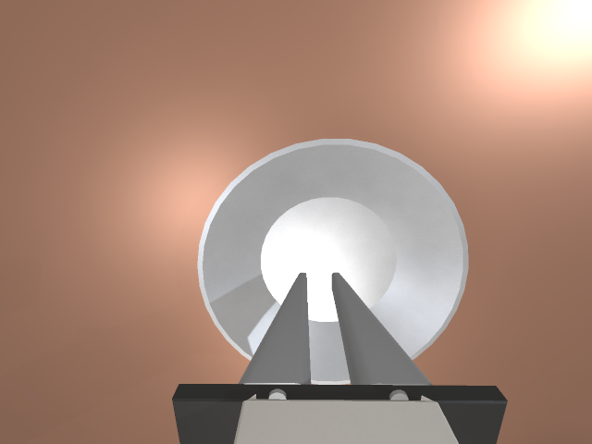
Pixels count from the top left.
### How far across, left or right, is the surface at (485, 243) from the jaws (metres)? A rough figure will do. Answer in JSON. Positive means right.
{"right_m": 0.11}

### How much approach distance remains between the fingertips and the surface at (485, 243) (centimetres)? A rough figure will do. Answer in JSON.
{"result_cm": 3}

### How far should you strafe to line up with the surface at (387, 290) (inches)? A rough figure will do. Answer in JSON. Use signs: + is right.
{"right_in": 2}

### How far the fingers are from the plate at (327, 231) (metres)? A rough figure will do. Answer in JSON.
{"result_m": 0.03}

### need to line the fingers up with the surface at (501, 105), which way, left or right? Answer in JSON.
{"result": "right"}

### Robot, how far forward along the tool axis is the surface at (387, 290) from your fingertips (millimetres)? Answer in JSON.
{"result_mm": 24}

